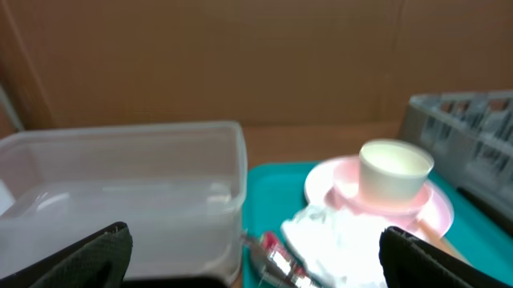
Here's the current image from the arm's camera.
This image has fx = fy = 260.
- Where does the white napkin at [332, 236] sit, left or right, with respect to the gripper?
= right
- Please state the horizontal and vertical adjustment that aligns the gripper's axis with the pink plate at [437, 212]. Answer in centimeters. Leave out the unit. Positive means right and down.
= (23.2, 15.2)
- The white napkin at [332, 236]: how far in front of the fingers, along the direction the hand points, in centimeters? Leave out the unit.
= 12.9
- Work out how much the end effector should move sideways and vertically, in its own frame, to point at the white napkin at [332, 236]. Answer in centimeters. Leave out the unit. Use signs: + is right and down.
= (7.7, 13.1)
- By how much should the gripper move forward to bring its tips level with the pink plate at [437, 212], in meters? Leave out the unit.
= 0.191
